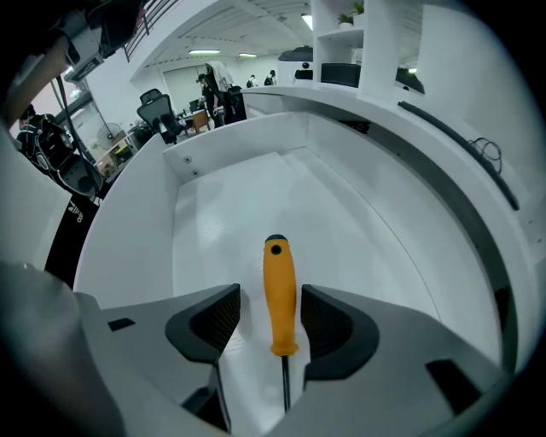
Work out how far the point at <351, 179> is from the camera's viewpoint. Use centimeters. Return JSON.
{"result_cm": 17.7}
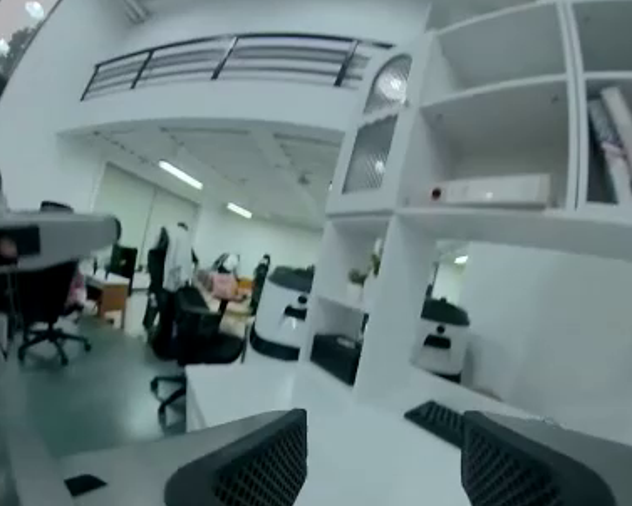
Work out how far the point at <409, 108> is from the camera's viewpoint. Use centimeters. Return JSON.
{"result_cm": 64.5}
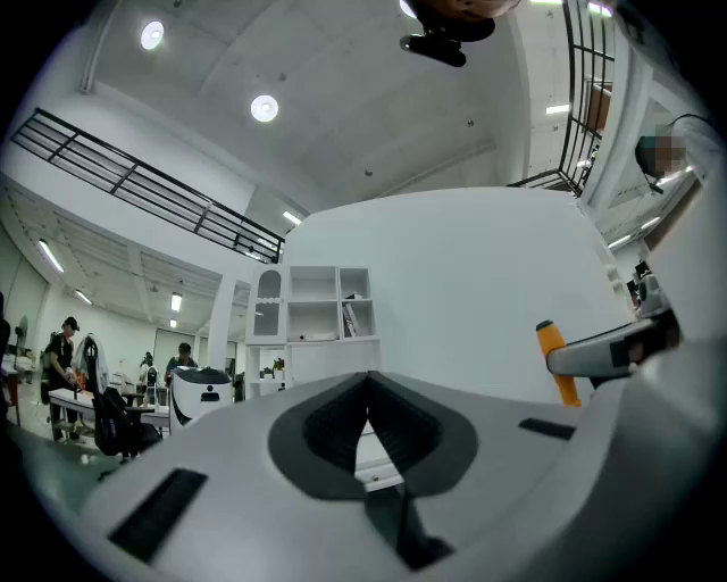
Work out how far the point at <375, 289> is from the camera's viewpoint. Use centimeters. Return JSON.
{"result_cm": 174.9}
